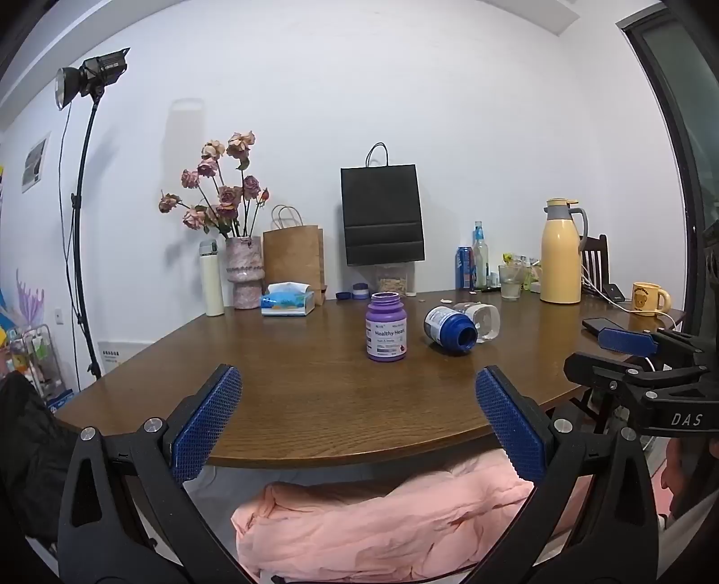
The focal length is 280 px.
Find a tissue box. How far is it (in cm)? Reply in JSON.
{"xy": [288, 298], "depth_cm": 74.2}
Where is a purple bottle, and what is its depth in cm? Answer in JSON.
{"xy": [385, 323], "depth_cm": 40.1}
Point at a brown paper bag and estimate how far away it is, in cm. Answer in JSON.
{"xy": [293, 252], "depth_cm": 90.2}
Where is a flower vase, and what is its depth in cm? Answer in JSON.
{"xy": [246, 268], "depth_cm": 84.3}
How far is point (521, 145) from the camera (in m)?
1.009
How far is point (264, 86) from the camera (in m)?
0.861
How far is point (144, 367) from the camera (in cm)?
36.8
